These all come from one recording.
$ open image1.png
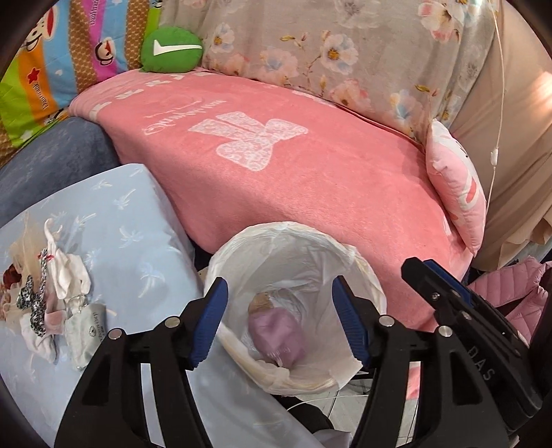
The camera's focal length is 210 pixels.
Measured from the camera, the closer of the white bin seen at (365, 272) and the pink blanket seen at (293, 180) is the white bin.
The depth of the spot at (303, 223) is 34.2 cm.
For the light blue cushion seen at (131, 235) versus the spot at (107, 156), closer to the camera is the light blue cushion seen at (131, 235).
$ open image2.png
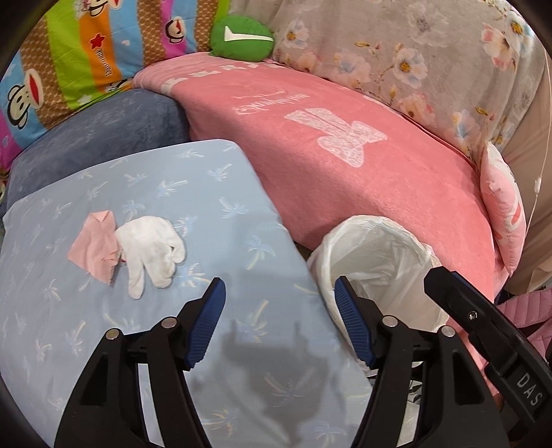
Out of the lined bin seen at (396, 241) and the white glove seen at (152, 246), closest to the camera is the white glove.
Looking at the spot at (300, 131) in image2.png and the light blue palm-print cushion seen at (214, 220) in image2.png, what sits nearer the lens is the light blue palm-print cushion seen at (214, 220) in image2.png.
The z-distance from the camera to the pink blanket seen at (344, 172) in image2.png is 37.5 cm.
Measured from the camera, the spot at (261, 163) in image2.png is 46.4 cm away.
